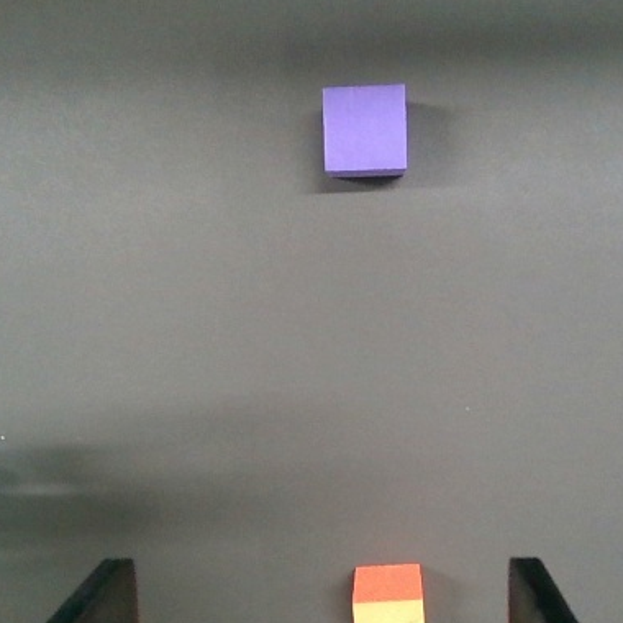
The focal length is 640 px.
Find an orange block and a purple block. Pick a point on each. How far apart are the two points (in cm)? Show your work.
Orange block: pixel (389, 591), depth ~ 55.3 cm
Purple block: pixel (364, 117), depth ~ 46.7 cm
Offset across the image ~ 38.2 cm
Depth offset = 55.3 - 46.7 = 8.6 cm
Total distance = sqrt(offset across the image**2 + depth offset**2) = sqrt(38.2**2 + 8.6**2) = 39.2 cm
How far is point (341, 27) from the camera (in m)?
0.509
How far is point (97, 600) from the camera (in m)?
0.129
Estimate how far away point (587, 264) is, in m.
0.534
